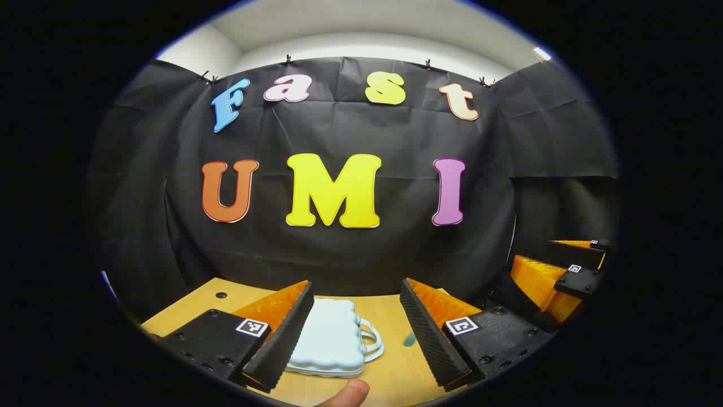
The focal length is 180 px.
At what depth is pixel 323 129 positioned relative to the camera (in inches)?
24.02

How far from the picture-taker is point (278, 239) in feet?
1.96

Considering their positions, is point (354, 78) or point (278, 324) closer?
point (278, 324)

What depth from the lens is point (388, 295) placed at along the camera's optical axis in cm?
65.4

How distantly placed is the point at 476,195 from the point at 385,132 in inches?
18.86

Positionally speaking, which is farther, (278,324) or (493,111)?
(493,111)

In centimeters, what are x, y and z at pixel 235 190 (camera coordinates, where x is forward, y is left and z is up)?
(58.4, 49.7, 6.7)

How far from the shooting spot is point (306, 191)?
23.82 inches

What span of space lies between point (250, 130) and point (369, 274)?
0.82 m

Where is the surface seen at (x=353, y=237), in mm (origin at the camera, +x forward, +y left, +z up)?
(619, 25, -125)

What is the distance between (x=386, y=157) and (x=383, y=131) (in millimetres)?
122

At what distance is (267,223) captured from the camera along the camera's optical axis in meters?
0.59

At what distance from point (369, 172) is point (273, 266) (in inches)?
21.36

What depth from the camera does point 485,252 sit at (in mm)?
629

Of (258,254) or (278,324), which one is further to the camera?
(258,254)

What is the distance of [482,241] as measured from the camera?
63.6cm

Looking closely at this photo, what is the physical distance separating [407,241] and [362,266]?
0.20 m

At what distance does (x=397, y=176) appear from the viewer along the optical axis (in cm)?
62.8

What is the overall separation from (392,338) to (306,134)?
836 millimetres

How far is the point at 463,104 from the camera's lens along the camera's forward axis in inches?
25.39

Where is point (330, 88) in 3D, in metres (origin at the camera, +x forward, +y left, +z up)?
(0.611, 0.131, 0.575)
